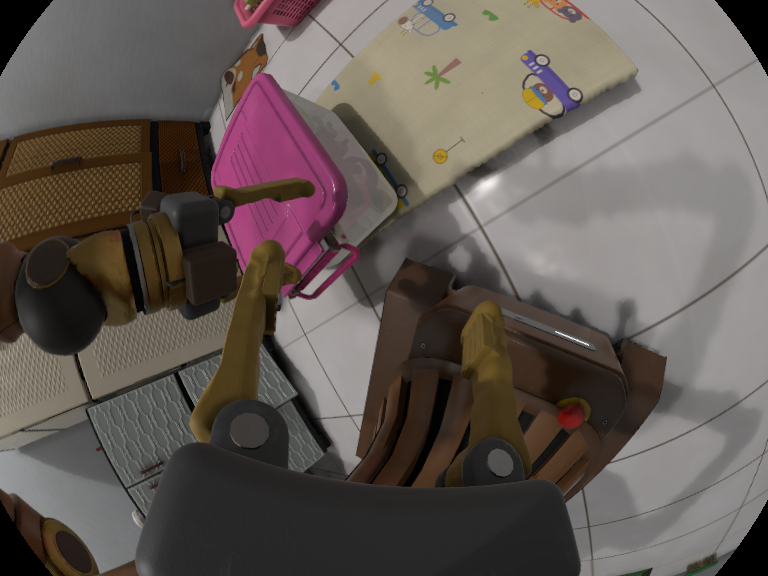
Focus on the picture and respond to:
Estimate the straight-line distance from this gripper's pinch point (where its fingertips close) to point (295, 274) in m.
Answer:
0.154

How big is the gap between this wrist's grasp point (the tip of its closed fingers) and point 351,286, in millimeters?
501

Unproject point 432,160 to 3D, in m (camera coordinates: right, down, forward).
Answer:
(0.078, -0.206, 0.389)

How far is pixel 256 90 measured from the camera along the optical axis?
0.319 m

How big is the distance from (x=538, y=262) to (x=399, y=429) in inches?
13.22

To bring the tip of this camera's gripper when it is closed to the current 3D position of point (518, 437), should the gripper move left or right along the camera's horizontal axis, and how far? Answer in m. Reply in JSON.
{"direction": "right", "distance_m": 0.045}

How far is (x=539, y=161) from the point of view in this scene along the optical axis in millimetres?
344

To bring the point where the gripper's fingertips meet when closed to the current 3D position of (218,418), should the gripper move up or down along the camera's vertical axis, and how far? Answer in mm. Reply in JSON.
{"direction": "down", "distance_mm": 27}

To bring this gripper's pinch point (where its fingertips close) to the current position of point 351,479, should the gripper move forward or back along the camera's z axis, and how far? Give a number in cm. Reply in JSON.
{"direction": "forward", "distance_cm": 10.9}

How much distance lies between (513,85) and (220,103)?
127.7cm

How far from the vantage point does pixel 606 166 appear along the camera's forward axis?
0.918ft

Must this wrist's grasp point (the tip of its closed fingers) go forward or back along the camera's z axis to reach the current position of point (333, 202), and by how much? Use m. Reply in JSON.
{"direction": "forward", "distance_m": 0.138}

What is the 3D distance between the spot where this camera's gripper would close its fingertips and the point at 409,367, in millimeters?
220

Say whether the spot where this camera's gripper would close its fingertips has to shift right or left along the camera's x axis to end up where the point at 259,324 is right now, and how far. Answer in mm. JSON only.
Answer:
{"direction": "left", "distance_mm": 41}

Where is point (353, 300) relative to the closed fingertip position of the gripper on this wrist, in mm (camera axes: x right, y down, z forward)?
(-72, 28, 502)

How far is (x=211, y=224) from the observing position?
0.473 feet

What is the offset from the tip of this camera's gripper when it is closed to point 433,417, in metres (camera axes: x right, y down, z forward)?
(0.063, 0.157, 0.160)

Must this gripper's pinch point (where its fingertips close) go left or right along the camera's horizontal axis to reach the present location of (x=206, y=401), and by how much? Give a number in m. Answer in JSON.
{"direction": "left", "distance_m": 0.042}

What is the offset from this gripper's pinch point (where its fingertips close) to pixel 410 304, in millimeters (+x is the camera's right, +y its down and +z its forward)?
(42, 22, 261)

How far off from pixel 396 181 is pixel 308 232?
0.208m
